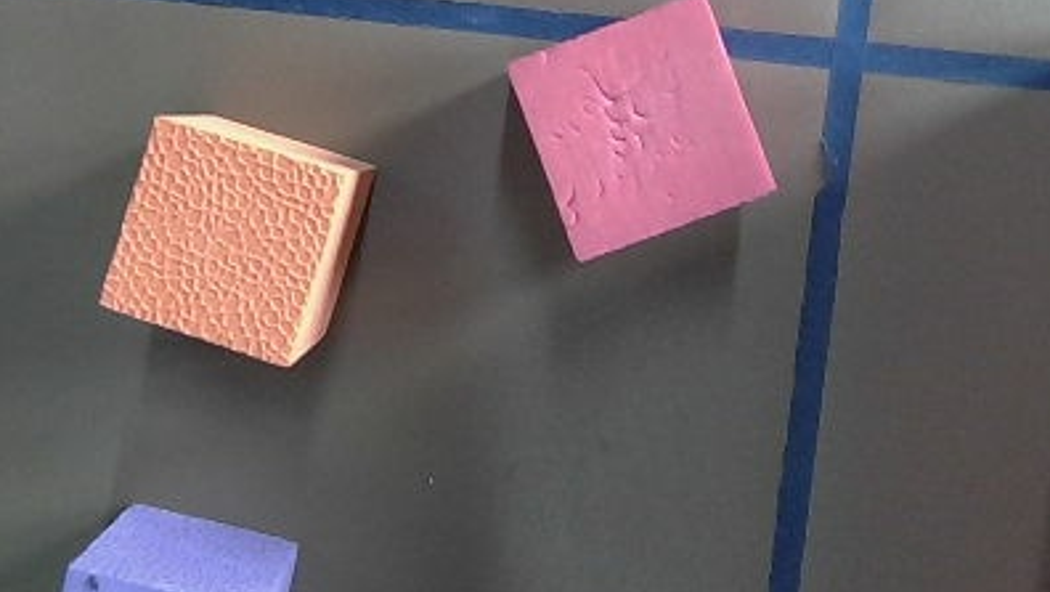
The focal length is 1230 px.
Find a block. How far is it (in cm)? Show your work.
Position in the image: (640, 126)
Edge pixels: (604, 28), (678, 228)
Size in the image = sqrt((678 - 604)^2 + (228 - 28)^2) = 213 px
True size ≈ 6.0 cm
Depth = focal length * true size / size in the image = 1230 * 6.0 / 213 = 34.6 cm
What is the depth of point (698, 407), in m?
0.404
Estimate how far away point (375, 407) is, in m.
0.415
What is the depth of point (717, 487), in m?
0.403
